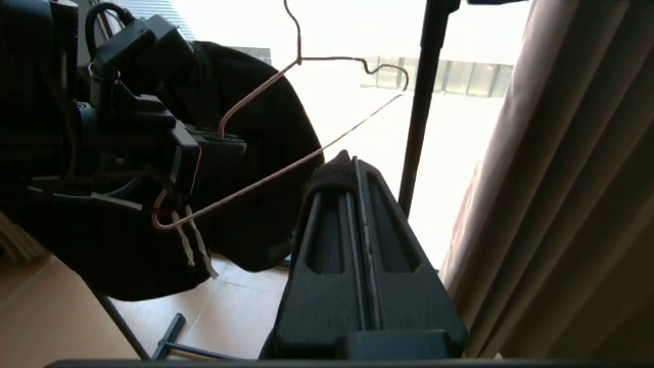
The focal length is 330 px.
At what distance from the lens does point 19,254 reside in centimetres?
156.6

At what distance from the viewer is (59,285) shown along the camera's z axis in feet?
4.856

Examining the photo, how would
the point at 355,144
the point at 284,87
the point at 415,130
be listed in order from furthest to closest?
the point at 355,144, the point at 284,87, the point at 415,130

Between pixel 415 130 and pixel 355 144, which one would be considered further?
pixel 355 144

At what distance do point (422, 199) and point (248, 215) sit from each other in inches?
28.72

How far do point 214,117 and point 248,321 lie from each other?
1.025 meters

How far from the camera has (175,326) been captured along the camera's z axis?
4.177 ft

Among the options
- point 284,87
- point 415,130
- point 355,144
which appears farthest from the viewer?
point 355,144

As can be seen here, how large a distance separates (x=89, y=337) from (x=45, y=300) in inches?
13.15

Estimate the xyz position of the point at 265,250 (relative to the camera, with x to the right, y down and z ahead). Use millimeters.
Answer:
(-133, 148, 724)

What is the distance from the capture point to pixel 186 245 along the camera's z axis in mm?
551

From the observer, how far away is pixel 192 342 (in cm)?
124.4

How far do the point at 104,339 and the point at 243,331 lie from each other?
0.555 m

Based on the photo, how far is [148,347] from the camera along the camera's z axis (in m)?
1.231

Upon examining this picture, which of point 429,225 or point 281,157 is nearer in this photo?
point 281,157

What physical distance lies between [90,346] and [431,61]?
157.3 centimetres

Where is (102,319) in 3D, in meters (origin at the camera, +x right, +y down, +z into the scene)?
(-0.928, 0.566, 1.355)

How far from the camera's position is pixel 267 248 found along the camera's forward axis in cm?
72.4

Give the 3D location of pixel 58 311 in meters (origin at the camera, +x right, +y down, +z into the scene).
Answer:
(-1.133, 0.543, 1.382)

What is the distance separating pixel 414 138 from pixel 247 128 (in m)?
0.320

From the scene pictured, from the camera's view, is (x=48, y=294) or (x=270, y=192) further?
(x=48, y=294)

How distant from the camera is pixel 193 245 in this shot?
0.568 meters

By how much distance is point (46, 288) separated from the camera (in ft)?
4.812
